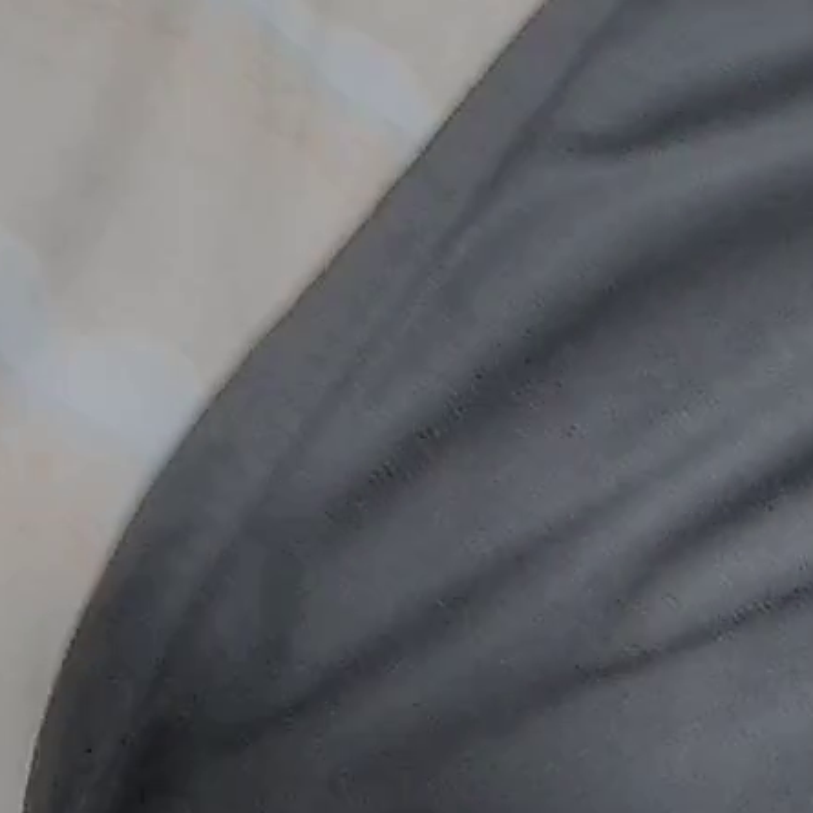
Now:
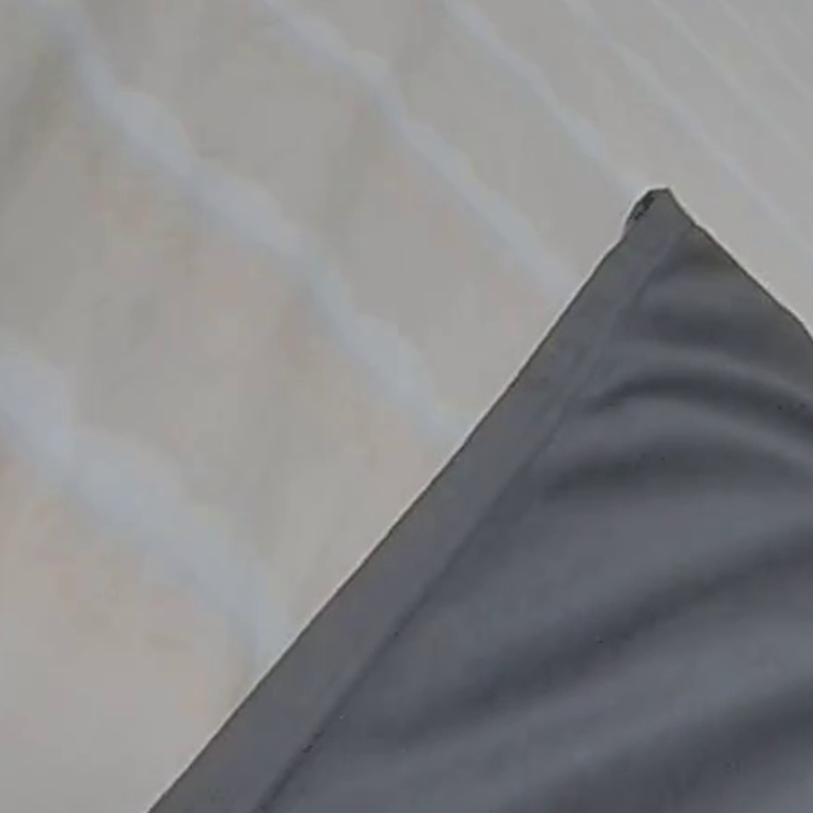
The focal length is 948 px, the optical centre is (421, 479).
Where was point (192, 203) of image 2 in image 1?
out of view
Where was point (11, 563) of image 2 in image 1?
out of view
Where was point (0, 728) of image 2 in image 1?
[1, 110]
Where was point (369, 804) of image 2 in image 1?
[419, 182]
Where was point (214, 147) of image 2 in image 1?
out of view
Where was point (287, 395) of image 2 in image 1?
out of view
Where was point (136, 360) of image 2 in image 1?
out of view
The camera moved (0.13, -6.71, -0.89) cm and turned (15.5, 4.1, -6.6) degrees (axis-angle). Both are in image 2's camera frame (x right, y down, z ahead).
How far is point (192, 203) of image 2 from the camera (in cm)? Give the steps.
Same point in image 1: out of view, so can't triangulate
Estimated depth: about 21.3 cm
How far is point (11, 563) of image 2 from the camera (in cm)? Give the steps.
Same point in image 1: out of view, so can't triangulate
Estimated depth: about 15.7 cm
